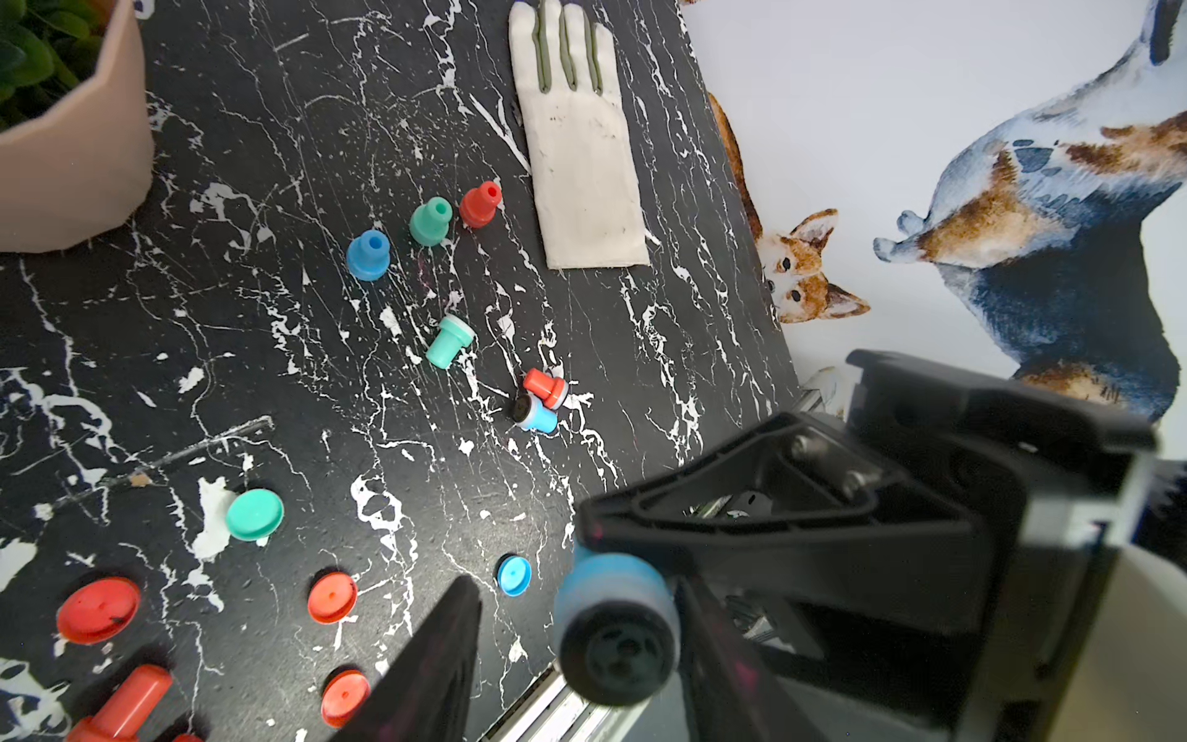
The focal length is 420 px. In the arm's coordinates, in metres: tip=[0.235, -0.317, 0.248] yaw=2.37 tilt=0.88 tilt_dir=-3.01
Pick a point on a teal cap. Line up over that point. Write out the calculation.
Teal cap: pixel (257, 508)
Going straight down, the gripper lands at: (581, 596)
Gap right in the image: about -0.062 m
Gap up in the image: about -0.001 m
Image right, in the arm's axes = (cos(yaw), sin(yaw)) = (cos(2.37), sin(2.37)) = (-0.717, 0.697)
Image up, in the arm's axes = (-sin(yaw), cos(yaw)) = (-0.697, -0.717)
Move = gap right * image right + gap up * image up = -0.062 * (-0.717, 0.697) + (-0.001) * (-0.697, -0.717) = (0.045, -0.042) m
Target = tip + move = (0.235, -0.317) + (0.045, -0.042) = (0.280, -0.359) m
Length of the move = sqrt(0.045^2 + (-0.042)^2) = 0.062 m
Lined up already (within 0.02 m)? 0.062 >= 0.02, so no
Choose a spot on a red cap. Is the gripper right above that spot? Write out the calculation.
Red cap: pixel (480, 204)
Going straight down, the gripper lands at: (581, 596)
Gap right in the image: about 0.052 m (measured in the arm's xy plane; from this camera angle, the point appears left of the landing spot)
Gap up in the image: about 0.199 m
Image right, in the arm's axes = (cos(yaw), sin(yaw)) = (cos(2.37), sin(2.37)) = (-0.717, 0.697)
Image up, in the arm's axes = (-sin(yaw), cos(yaw)) = (-0.697, -0.717)
Move = gap right * image right + gap up * image up = 0.052 * (-0.717, 0.697) + 0.199 * (-0.697, -0.717) = (-0.176, -0.106) m
Target = tip + move = (0.235, -0.317) + (-0.176, -0.106) = (0.059, -0.423) m
Length of the move = sqrt((-0.176)^2 + (-0.106)^2) = 0.205 m
Lined up (within 0.02 m)? 0.205 >= 0.02, so no
